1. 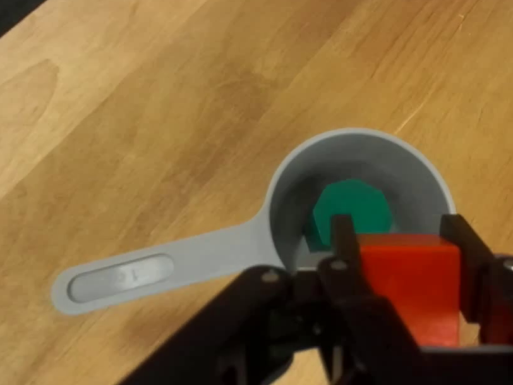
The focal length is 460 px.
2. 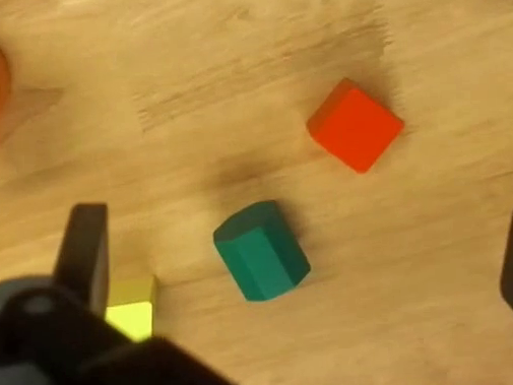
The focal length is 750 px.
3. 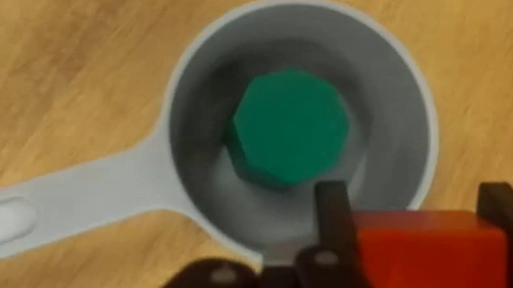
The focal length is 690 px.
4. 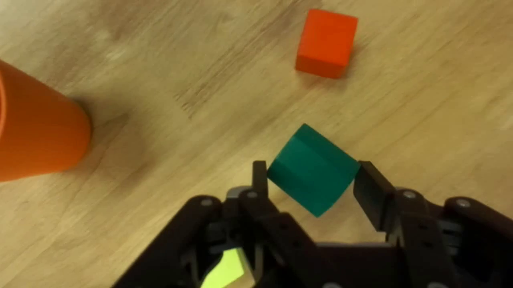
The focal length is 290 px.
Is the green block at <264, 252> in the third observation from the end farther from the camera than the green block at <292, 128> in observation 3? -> yes
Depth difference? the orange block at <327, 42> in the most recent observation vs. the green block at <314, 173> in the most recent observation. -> approx. 26 millimetres
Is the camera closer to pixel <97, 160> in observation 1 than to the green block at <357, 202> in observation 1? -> no
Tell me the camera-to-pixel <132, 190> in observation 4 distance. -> approx. 217 millimetres
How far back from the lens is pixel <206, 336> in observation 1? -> approx. 98 millimetres
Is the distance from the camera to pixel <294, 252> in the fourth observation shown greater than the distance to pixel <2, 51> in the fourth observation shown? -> no
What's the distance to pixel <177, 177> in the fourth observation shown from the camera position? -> approx. 216 millimetres
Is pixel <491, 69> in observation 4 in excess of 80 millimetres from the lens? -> yes
